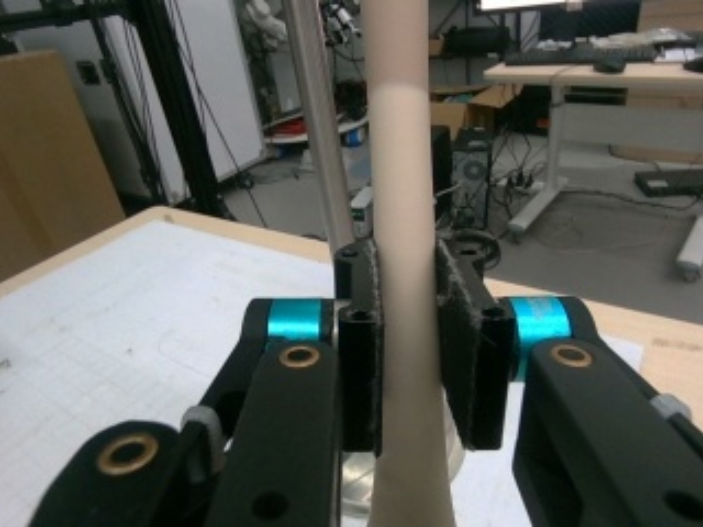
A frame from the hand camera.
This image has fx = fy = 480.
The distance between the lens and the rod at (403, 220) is 10 centimetres.
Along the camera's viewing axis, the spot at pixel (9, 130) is 177 centimetres out.
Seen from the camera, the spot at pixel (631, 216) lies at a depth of 186 centimetres.
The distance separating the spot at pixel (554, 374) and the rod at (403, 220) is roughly 5 centimetres.
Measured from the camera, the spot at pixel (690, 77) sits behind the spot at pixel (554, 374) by 112 centimetres.
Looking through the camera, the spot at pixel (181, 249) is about 76 centimetres away.
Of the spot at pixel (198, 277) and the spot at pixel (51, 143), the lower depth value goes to the spot at pixel (198, 277).
